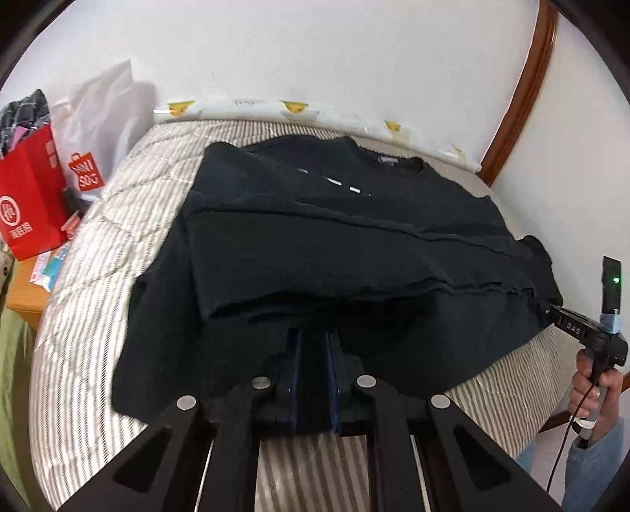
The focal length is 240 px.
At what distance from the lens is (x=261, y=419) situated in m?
0.06

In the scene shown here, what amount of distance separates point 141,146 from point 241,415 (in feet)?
1.44

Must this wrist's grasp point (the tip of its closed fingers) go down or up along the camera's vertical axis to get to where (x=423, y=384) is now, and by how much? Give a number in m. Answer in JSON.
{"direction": "down", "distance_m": 0.046}

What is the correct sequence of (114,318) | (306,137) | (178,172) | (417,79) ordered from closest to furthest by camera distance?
(114,318) → (178,172) → (306,137) → (417,79)

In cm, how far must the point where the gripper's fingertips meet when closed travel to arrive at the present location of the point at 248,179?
17.4

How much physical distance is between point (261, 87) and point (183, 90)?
0.17m

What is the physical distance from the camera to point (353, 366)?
0.288ft

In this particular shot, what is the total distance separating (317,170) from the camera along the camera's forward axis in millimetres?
281

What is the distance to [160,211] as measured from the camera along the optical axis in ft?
0.70

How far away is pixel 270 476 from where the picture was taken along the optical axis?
0.338 ft

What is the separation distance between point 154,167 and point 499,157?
3.067 ft

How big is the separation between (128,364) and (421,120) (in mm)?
724

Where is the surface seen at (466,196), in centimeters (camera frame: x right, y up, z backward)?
(28.8, 14.1, -36.0)

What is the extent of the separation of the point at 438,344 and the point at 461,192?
339 mm

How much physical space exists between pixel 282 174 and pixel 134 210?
0.17m

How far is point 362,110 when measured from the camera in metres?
0.47

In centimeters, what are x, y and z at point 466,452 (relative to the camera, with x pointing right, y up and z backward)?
(4.7, -5.5, -4.6)

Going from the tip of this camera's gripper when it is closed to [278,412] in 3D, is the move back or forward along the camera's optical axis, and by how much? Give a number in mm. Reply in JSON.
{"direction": "back", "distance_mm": 63}

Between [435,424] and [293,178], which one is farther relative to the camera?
[293,178]

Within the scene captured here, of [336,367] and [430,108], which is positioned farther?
[430,108]

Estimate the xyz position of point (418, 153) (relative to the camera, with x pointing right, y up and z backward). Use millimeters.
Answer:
(280, 309, -523)

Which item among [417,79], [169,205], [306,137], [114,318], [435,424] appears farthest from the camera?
[417,79]

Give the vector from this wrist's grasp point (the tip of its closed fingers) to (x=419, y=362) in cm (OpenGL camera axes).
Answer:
(8.0, -3.1, -2.5)

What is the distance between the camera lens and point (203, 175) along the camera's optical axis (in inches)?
8.54

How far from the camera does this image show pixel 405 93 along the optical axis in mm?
438

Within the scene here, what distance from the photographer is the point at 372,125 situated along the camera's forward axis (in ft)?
1.55
